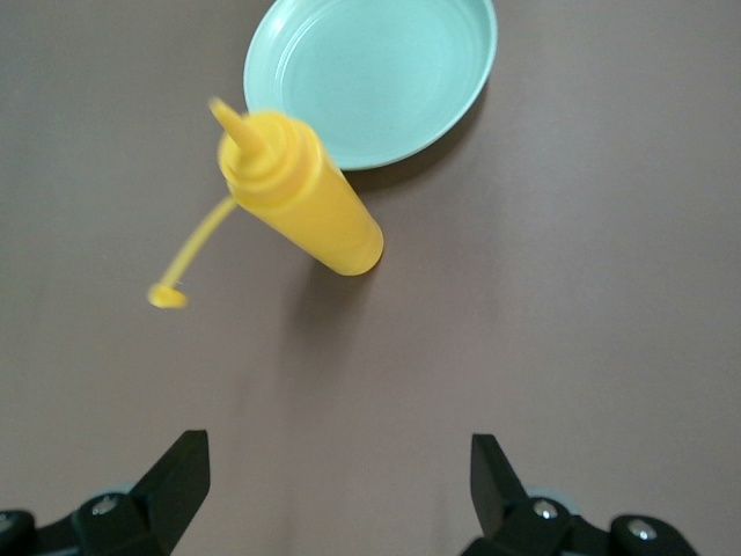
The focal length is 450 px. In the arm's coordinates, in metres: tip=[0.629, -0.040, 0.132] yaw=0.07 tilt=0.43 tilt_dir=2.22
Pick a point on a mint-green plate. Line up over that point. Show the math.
Mint-green plate: pixel (382, 74)
Spot straight below the gripper: (407, 419)
Offset right in the image ≈ -0.010 m
Offset up in the image ≈ 0.262 m
Image right, in the arm's axes = (cos(yaw), sin(yaw)) = (cos(0.07), sin(0.07)) = (0.998, 0.070)
Image up, in the arm's axes = (-sin(yaw), cos(yaw)) = (-0.070, 0.998)
Move = offset right × image right + offset up × image up = -0.010 × (0.998, 0.070) + 0.262 × (-0.070, 0.998) = (-0.028, 0.261) m
Target = tip + move = (0.629, -0.040) + (-0.028, 0.261) = (0.601, 0.221) m
Distance to move = √((-0.028)² + 0.261²) = 0.262 m
Lined up before the move (within 0.02 m)? 0.262 ≥ 0.02, so no
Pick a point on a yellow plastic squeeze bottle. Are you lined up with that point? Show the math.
Yellow plastic squeeze bottle: pixel (279, 170)
Spot straight below the gripper: (407, 419)
Offset right in the image ≈ -0.025 m
Offset up in the image ≈ 0.108 m
Image right, in the arm's axes = (cos(yaw), sin(yaw)) = (cos(0.07), sin(0.07)) = (0.998, 0.070)
Image up, in the arm's axes = (-sin(yaw), cos(yaw)) = (-0.070, 0.998)
Move = offset right × image right + offset up × image up = -0.025 × (0.998, 0.070) + 0.108 × (-0.070, 0.998) = (-0.033, 0.106) m
Target = tip + move = (0.629, -0.040) + (-0.033, 0.106) = (0.596, 0.066) m
Distance to move = √((-0.033)² + 0.106²) = 0.111 m
Lined up (within 0.02 m)? 0.111 ≥ 0.02, so no
